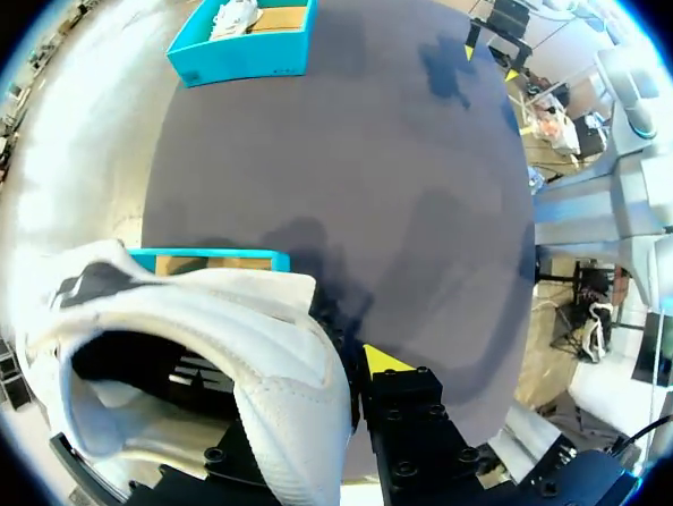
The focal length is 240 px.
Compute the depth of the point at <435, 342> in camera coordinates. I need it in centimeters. Approximately 45.8 centimeters.
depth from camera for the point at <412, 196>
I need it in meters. 0.457 meters.
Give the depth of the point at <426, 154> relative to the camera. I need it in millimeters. 463 millimeters, roughly.
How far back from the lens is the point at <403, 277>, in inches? 17.8 inches.
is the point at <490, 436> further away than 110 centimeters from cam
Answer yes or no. No
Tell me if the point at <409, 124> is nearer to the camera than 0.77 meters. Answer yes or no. Yes
